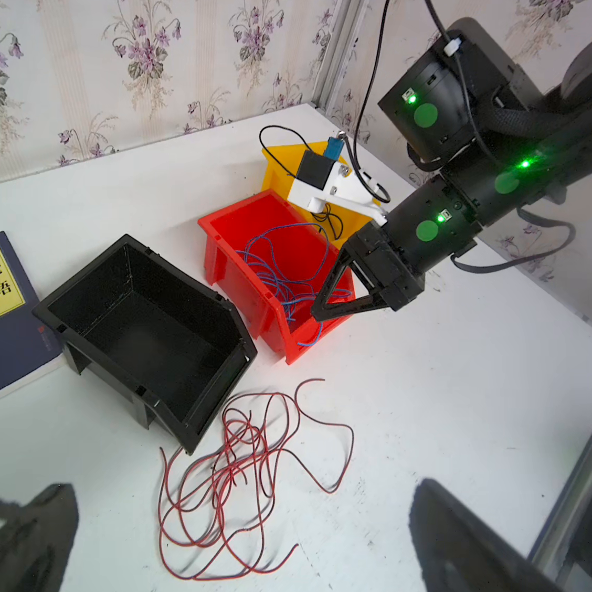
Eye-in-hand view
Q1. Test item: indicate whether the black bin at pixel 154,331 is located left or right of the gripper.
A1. left

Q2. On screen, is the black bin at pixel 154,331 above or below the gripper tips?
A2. above

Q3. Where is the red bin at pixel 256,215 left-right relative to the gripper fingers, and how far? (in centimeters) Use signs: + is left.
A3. -1.6

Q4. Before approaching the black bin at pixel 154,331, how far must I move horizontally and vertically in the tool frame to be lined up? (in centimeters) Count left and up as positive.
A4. [10.2, -12.6]

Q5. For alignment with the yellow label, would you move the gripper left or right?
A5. left

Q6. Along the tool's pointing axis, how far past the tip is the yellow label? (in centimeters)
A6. 28.6

